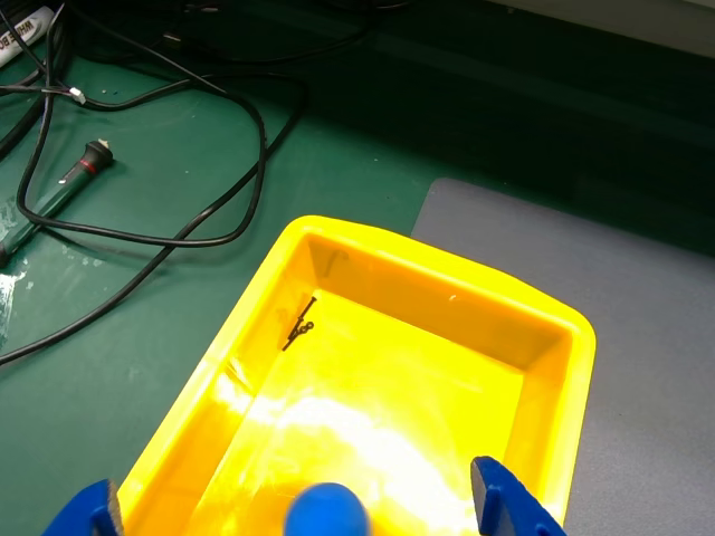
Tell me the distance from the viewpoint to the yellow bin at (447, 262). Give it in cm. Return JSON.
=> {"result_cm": 19}
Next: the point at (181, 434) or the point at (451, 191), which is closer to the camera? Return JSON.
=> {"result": "point at (181, 434)"}
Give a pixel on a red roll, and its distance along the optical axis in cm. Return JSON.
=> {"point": null, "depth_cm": null}
